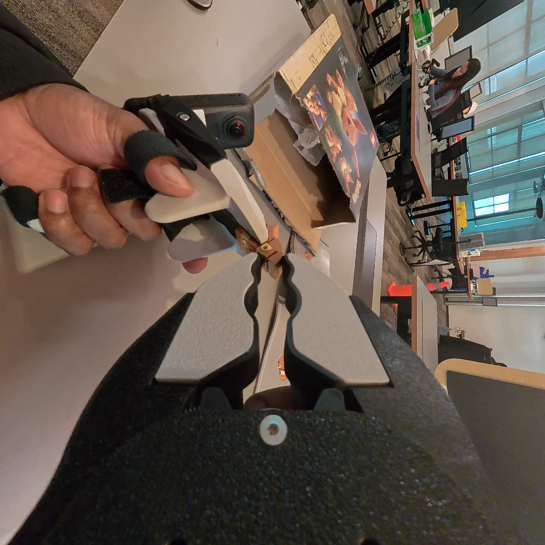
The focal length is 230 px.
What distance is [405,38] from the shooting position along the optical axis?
2.64 metres

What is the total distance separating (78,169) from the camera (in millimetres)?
143

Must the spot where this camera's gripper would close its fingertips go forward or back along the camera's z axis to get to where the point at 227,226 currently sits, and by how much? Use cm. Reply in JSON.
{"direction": "forward", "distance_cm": 2.8}

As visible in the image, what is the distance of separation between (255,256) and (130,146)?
0.313ft

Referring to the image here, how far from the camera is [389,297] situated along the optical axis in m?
2.03

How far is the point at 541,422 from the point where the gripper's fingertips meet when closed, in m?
0.64

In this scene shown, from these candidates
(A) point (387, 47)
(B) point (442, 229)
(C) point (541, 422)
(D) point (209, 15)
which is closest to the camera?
(D) point (209, 15)

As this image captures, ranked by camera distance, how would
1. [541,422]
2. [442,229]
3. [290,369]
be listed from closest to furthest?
[290,369] → [541,422] → [442,229]

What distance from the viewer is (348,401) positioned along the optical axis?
6.2cm

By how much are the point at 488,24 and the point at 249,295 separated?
309.37 inches

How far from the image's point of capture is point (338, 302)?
9.1 centimetres

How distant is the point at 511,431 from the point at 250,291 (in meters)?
0.64

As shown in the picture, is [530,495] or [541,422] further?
[541,422]

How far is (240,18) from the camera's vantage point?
1.148 feet

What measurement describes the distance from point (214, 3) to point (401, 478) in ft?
1.65

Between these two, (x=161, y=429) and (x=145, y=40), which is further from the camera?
(x=145, y=40)

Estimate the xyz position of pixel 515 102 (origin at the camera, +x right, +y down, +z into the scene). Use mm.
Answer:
(5269, -3699, 4962)

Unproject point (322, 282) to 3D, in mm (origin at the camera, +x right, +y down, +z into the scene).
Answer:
(22, 4, 102)

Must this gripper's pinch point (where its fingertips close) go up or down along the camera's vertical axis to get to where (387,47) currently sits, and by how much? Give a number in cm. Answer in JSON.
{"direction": "up", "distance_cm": 296.9}

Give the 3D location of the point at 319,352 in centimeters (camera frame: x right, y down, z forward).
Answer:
(1.5, 2.5, 7.1)

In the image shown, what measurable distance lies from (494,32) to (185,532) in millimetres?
7978

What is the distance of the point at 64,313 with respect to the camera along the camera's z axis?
18.3cm

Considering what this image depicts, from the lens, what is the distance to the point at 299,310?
0.285ft

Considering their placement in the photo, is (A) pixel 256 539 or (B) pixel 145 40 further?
(B) pixel 145 40

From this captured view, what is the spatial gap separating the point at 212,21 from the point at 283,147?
183 millimetres

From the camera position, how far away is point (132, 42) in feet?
0.77

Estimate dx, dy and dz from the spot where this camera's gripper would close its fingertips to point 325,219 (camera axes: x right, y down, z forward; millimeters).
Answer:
(112, -102, 341)
